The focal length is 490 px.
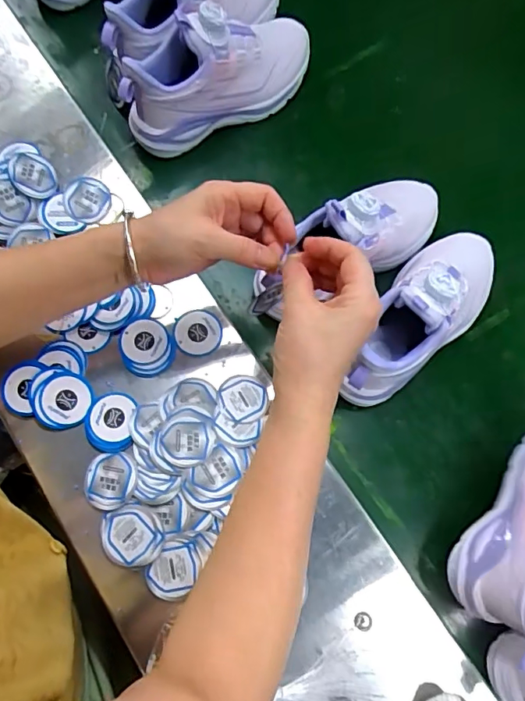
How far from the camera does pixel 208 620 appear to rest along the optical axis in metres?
0.290

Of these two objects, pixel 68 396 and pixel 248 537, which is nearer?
pixel 248 537

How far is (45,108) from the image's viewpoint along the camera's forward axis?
53.1 centimetres

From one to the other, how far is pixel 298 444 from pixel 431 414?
0.228 m

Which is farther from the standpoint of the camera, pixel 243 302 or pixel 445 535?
pixel 243 302

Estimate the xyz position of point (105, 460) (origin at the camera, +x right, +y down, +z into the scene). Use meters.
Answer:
(-0.144, 0.102, 0.425)

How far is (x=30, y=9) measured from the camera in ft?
1.944

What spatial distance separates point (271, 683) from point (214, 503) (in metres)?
0.162

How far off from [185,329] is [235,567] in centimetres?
23.9

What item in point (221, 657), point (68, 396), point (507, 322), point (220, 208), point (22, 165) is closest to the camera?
point (221, 657)

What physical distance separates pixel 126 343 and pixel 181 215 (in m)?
0.152

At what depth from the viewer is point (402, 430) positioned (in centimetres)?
49.7

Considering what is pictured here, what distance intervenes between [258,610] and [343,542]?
0.157 m

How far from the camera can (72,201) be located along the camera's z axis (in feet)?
1.628

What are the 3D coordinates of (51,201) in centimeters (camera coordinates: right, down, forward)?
(-21.6, -14.9, 49.1)

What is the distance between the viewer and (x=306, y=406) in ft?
1.062

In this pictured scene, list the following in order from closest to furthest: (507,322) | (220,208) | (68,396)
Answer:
(220,208), (68,396), (507,322)

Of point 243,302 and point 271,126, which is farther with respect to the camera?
point 271,126

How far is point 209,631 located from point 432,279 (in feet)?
1.042

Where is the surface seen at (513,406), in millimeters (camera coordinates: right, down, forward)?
(240, 59, 509)

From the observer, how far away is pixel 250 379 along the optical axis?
46.8 centimetres

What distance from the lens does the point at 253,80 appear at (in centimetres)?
53.3

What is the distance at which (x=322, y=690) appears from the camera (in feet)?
1.246
